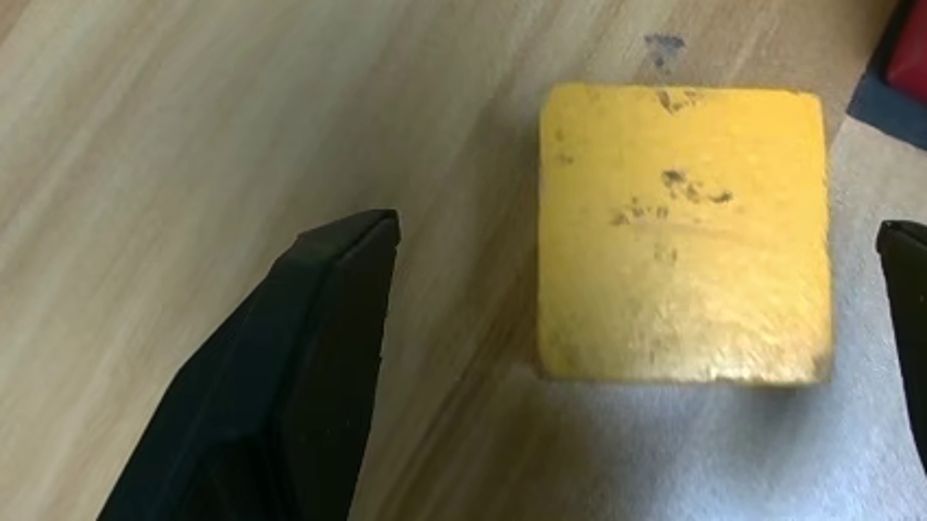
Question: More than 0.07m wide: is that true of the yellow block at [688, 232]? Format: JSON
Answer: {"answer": false}

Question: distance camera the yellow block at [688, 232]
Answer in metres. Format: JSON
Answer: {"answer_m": 0.112}

